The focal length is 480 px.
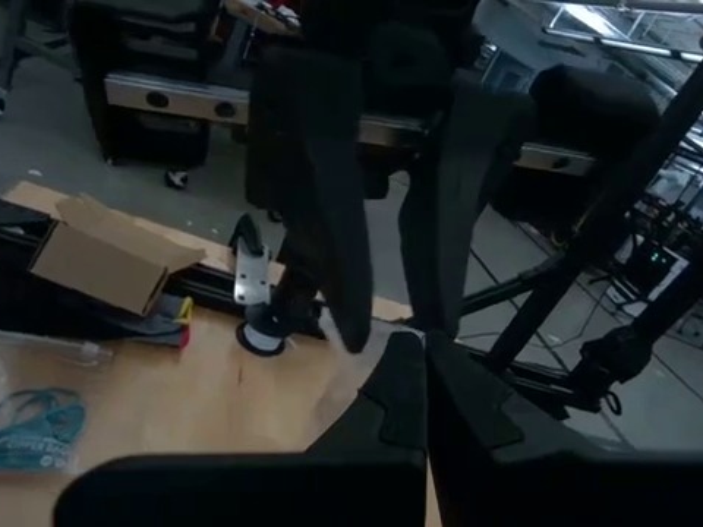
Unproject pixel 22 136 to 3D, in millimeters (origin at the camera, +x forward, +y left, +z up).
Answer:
(2346, 1566, 605)

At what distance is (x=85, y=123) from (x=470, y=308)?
281.6 centimetres

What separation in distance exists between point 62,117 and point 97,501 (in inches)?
127.03

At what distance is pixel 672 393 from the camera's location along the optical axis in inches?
138.09

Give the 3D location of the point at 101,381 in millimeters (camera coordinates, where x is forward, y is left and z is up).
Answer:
(465, 238, -113)

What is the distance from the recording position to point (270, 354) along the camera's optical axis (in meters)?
0.610

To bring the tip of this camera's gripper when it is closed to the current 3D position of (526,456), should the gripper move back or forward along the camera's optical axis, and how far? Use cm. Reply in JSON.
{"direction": "back", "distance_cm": 5.4}

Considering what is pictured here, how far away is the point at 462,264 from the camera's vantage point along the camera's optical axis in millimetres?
128

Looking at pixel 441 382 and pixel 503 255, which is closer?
pixel 441 382

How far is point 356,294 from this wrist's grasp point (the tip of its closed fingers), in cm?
2.3

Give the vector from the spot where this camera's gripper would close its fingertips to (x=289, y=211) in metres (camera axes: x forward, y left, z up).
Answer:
(0.039, 0.036, 0.036)

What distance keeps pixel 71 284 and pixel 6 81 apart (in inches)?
108.19

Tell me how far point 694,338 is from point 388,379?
6.235 meters

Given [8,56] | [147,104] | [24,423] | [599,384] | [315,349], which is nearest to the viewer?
[147,104]

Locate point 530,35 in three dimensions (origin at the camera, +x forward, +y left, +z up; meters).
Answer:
(4.947, -1.920, 2.434)

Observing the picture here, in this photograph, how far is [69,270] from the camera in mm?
445

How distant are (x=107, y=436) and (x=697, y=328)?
623.8 cm

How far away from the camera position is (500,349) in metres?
0.777

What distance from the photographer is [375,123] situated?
159 millimetres

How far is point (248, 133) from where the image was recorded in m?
0.149

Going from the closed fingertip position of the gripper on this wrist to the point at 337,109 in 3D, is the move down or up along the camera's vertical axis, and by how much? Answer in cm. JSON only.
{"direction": "up", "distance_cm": 6.4}

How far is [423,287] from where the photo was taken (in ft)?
0.426

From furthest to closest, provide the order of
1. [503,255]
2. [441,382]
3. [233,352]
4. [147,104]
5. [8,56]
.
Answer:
[503,255] > [8,56] > [233,352] > [147,104] > [441,382]

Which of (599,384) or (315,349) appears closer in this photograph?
(315,349)

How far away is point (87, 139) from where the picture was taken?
261.7cm

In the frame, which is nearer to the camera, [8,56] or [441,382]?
[441,382]

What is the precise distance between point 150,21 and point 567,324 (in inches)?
158.26
